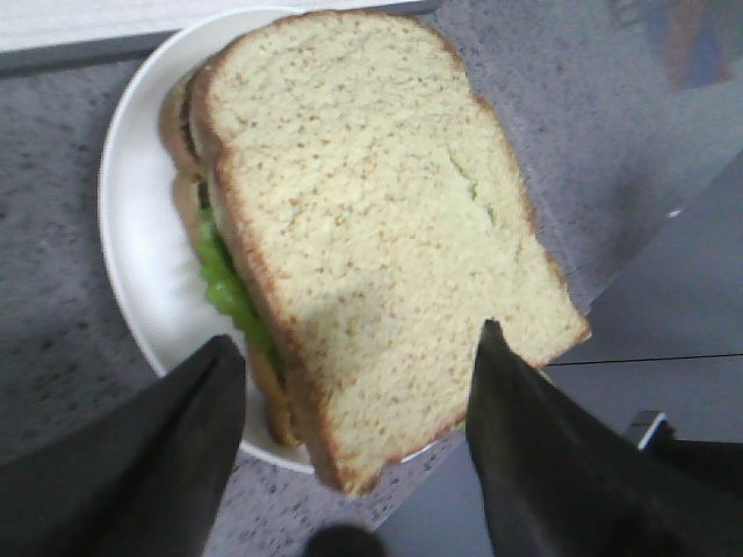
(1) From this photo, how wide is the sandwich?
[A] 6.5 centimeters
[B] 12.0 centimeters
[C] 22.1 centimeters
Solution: [B] 12.0 centimeters
